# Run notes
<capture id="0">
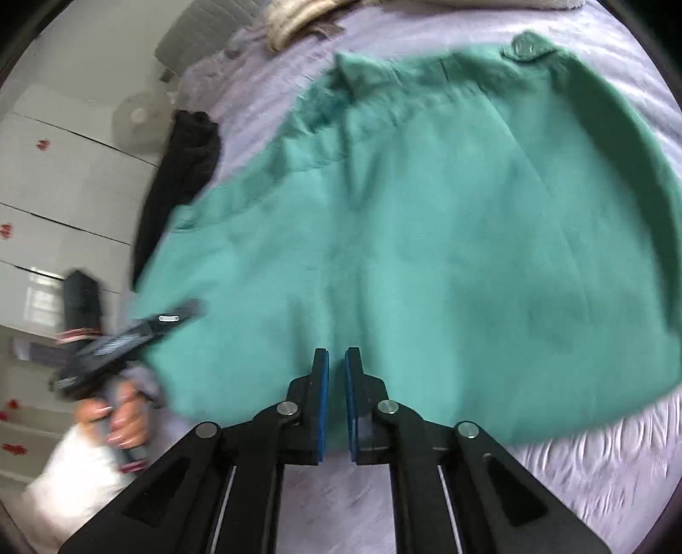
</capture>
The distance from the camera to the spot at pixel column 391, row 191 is 17.1 centimeters.
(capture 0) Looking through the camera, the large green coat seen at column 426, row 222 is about 15.6 centimeters away.
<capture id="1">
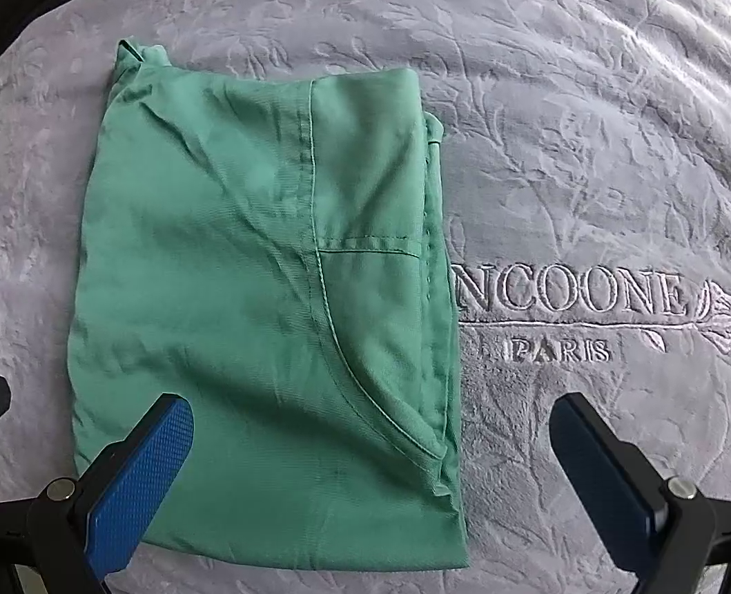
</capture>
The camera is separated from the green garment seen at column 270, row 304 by 19.5 centimeters.
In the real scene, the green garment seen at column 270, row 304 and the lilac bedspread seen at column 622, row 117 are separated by 24.0 centimeters, point to point.
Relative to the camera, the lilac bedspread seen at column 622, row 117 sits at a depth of 21.9 centimeters.
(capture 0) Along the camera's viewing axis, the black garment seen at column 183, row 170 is 40.9 centimeters out.
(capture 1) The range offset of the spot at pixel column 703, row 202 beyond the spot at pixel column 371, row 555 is 3.0 centimeters.
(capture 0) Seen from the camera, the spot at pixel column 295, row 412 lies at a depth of 7.8 centimeters.
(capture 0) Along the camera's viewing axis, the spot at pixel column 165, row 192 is 42.7 centimeters out.
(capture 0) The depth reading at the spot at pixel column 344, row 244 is 17.9 centimeters.
